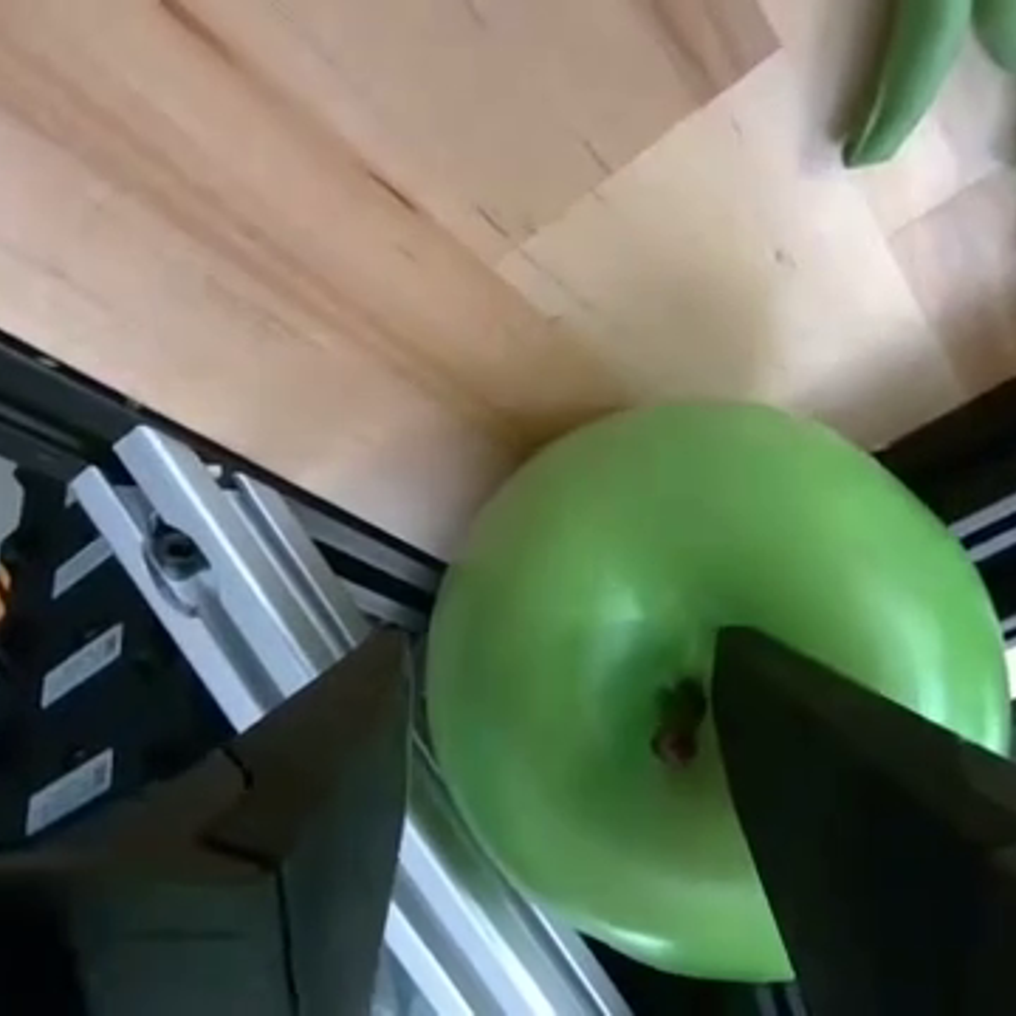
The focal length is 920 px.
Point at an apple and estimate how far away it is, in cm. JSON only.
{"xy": [695, 520], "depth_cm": 11.2}
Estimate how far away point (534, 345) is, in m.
0.14
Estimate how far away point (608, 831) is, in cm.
11.1
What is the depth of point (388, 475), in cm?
15.8
